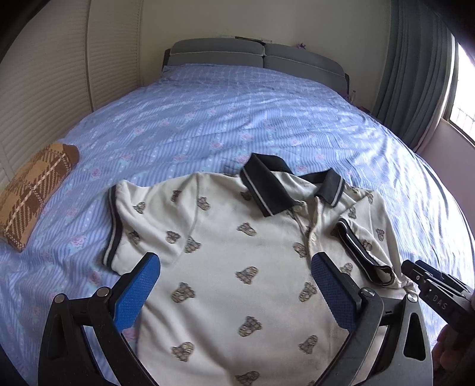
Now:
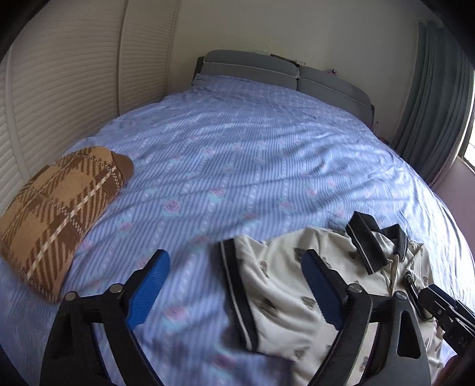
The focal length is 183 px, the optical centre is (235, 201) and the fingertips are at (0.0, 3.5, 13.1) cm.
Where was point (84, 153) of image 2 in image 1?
[46, 149]
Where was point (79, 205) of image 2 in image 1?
[39, 182]
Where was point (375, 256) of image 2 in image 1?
[274, 196]
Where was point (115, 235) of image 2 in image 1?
[61, 199]
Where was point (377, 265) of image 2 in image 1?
[279, 207]
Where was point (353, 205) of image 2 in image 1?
[262, 151]
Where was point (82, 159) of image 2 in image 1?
[44, 153]
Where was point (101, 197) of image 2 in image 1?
[53, 175]
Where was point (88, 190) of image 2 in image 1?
[45, 172]
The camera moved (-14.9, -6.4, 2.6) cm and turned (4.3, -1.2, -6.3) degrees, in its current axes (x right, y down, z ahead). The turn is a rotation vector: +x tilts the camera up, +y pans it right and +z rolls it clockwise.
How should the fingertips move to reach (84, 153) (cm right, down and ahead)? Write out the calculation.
Same point in image 1: (46, 149)
Lens distortion: too large to triangulate
Depth ≈ 20.5 cm
Right of the camera ≈ -23.5 cm
Down from the camera ≈ -7.5 cm
From the fingertips = (right, down, depth) - fingertips = (-23.5, -7.5, 20.5) - (0.0, 3.5, 13.1) = (-23.5, -11.0, 7.4) cm
If I closed now, would that point be between the fingertips? no
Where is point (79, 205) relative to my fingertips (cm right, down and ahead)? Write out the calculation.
Same point in image 1: (39, 182)
Lens distortion: too large to triangulate
Depth ≈ 16.1 cm
Right of the camera ≈ -18.7 cm
Down from the camera ≈ 0.5 cm
From the fingertips = (right, down, depth) - fingertips = (-18.7, 0.5, 16.1) - (0.0, 3.5, 13.1) = (-18.7, -3.0, 3.0) cm
If I closed now, would that point be between the fingertips? no
